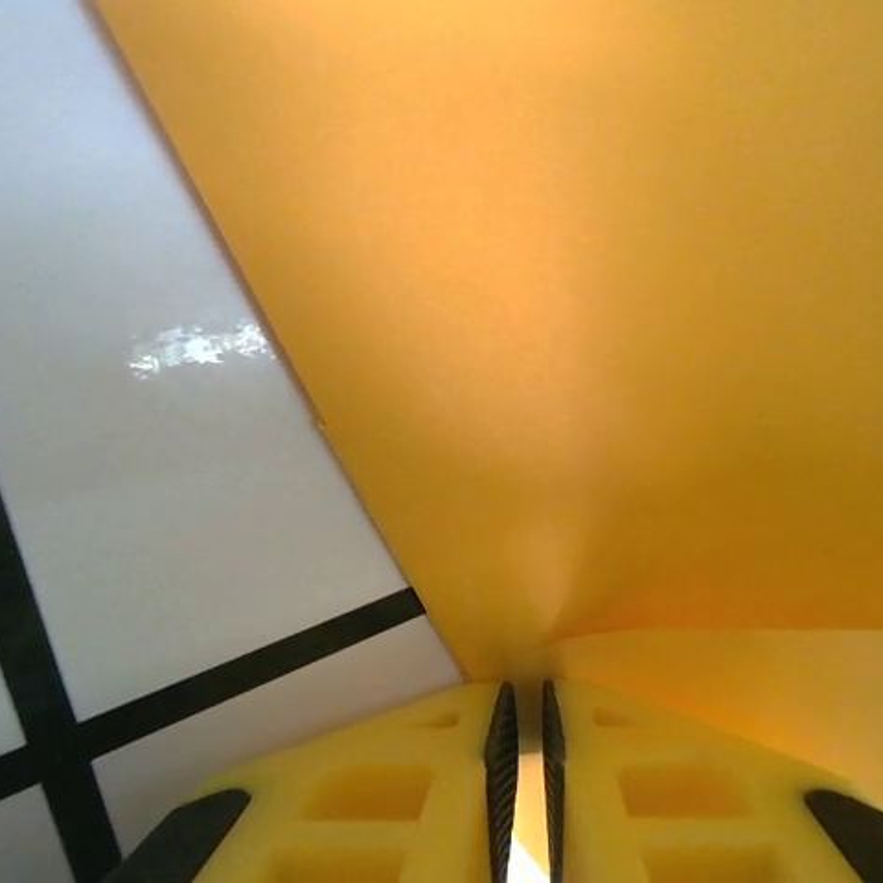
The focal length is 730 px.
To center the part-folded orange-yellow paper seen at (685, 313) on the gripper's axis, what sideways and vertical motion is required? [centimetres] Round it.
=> right 2 centimetres; up 5 centimetres
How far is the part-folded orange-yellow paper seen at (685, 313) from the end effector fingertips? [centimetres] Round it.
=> 5 centimetres
